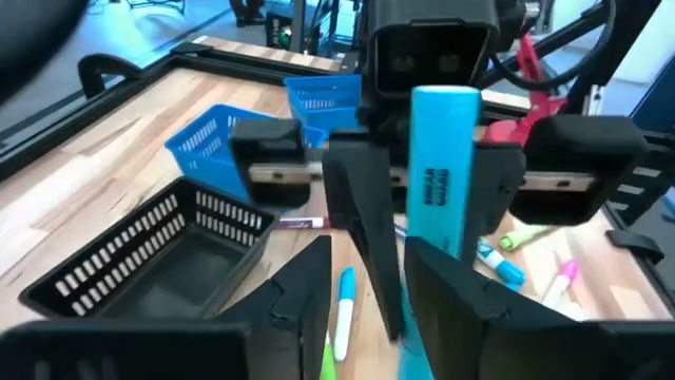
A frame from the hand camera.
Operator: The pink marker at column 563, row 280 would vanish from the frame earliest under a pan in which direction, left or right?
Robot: Left.
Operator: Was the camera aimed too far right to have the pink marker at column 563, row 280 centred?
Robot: No.
